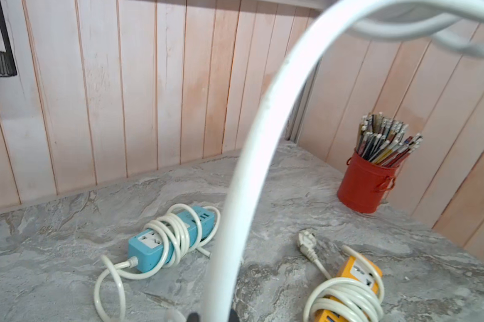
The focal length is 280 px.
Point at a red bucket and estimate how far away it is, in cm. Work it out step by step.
Pixel: (369, 179)
Edges: (357, 211), (373, 164)
Apparent size = sqrt((373 - 357)^2 + (211 - 164)^2) = 50 px
Real size ≈ 10.9 cm
Depth = focal length * real size / apparent size = 280 * 10.9 / 50 = 61.0 cm
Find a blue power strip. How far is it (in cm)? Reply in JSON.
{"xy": [145, 244], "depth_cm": 39.7}
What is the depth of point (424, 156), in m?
0.661
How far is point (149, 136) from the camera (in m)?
0.630
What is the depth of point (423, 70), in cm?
63.4
